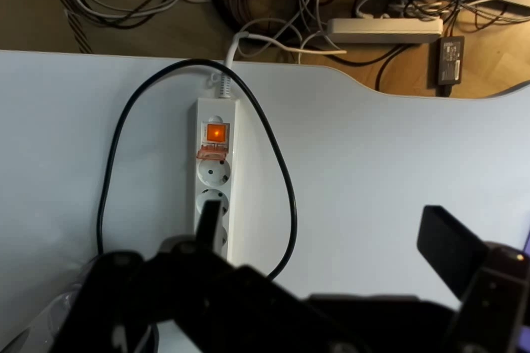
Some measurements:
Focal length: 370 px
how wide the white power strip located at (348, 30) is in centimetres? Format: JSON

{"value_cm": 6.7}

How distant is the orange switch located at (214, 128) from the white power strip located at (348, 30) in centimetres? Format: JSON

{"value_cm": 76.6}

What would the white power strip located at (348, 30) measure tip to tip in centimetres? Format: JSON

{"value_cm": 31.6}

